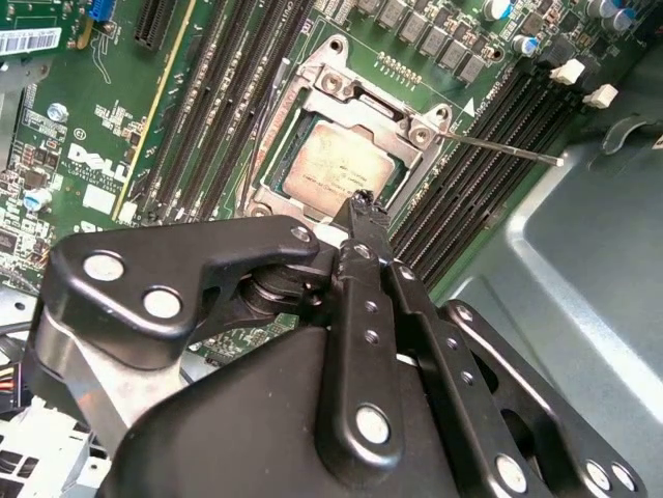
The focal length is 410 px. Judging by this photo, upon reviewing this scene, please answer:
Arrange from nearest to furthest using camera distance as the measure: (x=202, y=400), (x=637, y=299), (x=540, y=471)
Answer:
(x=202, y=400) < (x=540, y=471) < (x=637, y=299)

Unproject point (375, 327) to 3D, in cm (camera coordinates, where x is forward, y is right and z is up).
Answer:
(8.8, 1.0, -1.7)

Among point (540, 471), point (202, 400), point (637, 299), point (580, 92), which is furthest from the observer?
point (580, 92)

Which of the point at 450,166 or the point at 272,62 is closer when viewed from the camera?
the point at 272,62

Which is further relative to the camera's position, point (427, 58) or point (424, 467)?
point (427, 58)

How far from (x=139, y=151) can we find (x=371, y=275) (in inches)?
4.04

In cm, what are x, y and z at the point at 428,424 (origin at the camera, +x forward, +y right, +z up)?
(7.8, 1.9, -3.4)

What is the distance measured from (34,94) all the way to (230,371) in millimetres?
172

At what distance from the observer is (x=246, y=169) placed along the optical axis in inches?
7.57

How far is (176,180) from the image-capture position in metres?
0.19

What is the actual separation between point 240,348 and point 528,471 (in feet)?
0.66

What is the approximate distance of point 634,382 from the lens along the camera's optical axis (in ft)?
0.42

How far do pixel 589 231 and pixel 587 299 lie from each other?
0.03 meters

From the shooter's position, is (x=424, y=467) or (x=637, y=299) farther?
(x=637, y=299)

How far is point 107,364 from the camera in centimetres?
6.6

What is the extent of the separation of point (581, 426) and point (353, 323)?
0.06m

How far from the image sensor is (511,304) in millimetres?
188

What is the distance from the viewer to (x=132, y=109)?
0.581 ft

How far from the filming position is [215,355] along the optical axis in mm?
250

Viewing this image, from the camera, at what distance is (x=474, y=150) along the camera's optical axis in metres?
0.19

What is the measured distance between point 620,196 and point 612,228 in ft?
0.05

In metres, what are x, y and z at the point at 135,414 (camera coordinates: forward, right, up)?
(0.062, -0.030, -0.025)

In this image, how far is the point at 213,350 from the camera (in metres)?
0.25
